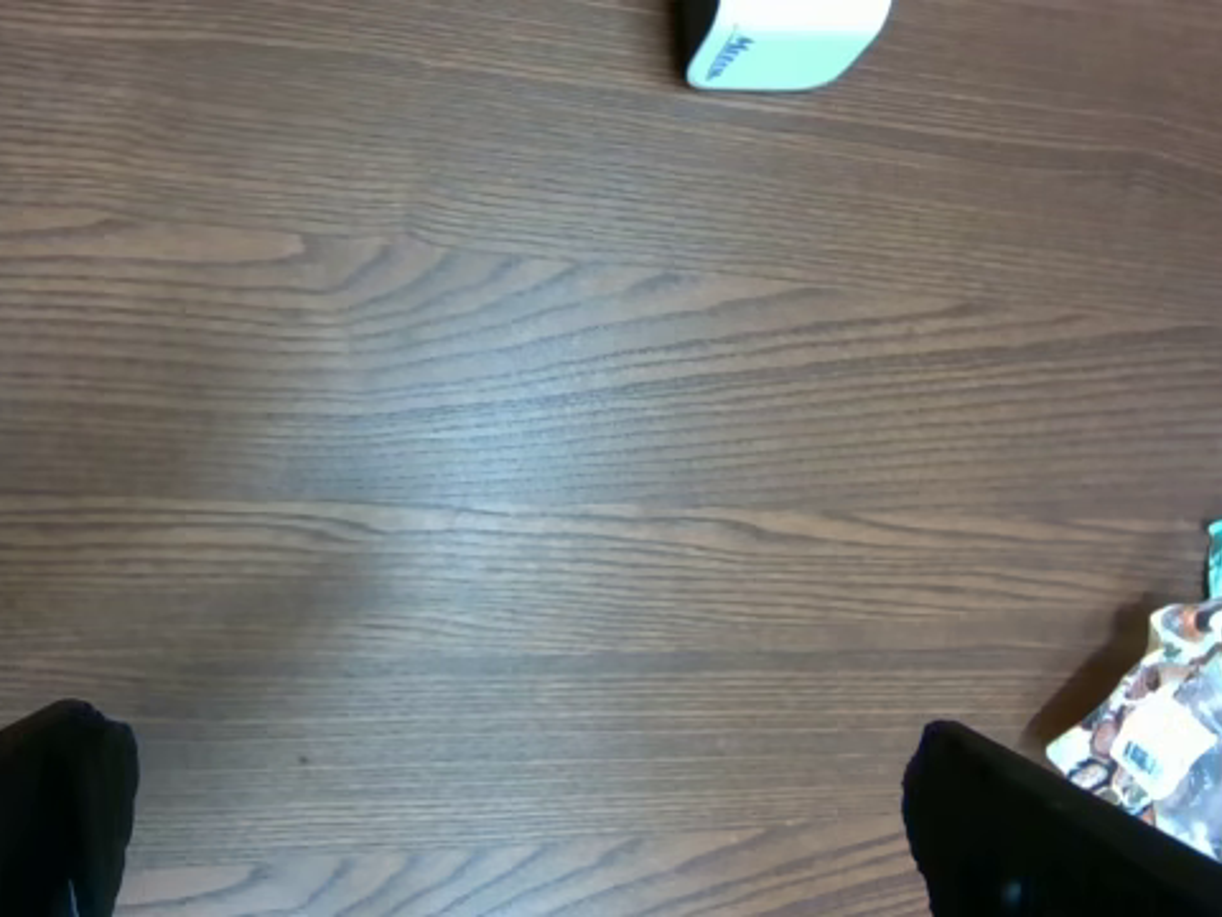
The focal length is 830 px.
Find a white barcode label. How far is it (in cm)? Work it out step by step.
Pixel: (1164, 739)
Edge pixels: (1130, 776), (1184, 712)
Size in the image = sqrt((1184 - 1130)^2 + (776 - 712)^2) = 84 px
Physical size ≈ 4.7 cm
Depth = focal length * physical size / size in the image = 830 * 4.7 / 84 = 46.4 cm
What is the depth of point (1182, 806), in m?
0.450
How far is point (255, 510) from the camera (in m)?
0.373
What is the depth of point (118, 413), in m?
0.361
